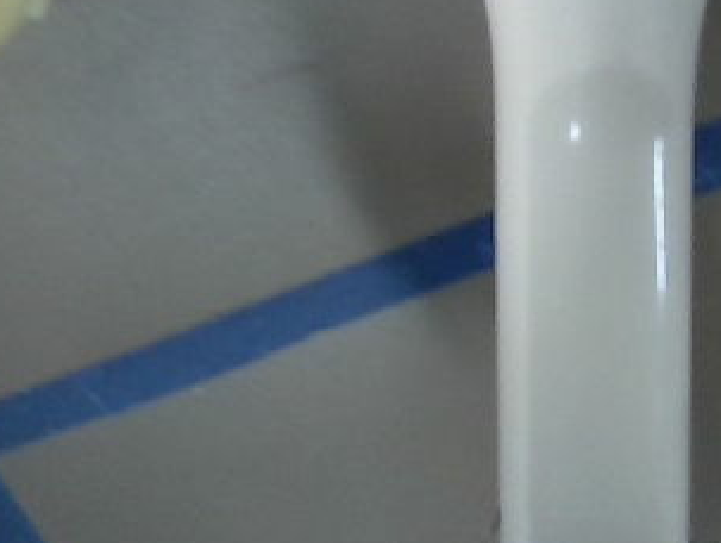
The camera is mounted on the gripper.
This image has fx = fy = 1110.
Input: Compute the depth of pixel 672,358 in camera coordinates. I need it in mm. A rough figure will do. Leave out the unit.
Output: 122
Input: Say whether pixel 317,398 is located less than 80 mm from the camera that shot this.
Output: no
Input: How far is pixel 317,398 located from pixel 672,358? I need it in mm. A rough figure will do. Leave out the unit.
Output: 89
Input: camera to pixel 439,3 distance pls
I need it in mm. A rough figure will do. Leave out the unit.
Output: 168
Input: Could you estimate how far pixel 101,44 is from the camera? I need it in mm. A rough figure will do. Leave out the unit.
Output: 174
